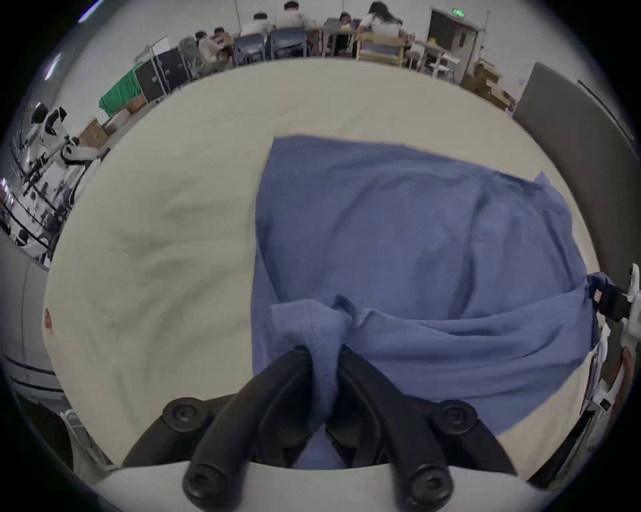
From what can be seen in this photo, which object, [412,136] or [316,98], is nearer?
[412,136]

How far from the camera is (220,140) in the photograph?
24.4cm

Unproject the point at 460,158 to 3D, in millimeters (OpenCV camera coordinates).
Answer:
(228, -161, 227)

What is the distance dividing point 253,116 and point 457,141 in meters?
0.39

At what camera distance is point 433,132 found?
25.5 cm

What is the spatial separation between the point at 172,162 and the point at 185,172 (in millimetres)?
63

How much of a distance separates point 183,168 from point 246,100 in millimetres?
260

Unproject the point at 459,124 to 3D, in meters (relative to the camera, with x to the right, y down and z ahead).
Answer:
(0.322, -0.310, 0.291)

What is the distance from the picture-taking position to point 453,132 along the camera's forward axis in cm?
26.6

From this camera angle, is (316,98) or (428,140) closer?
(428,140)

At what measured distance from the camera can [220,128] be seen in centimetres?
26.6

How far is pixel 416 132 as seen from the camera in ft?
0.81

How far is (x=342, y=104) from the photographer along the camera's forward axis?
11.42 inches

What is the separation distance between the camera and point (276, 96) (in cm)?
32.1

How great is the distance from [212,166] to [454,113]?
57.6 centimetres

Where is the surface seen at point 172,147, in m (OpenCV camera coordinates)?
(-0.293, -0.216, 0.257)

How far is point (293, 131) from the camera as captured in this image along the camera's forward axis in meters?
0.24

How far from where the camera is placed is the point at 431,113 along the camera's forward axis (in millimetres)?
298

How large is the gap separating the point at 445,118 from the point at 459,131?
0.187 feet

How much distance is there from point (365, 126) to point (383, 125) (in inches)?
1.34
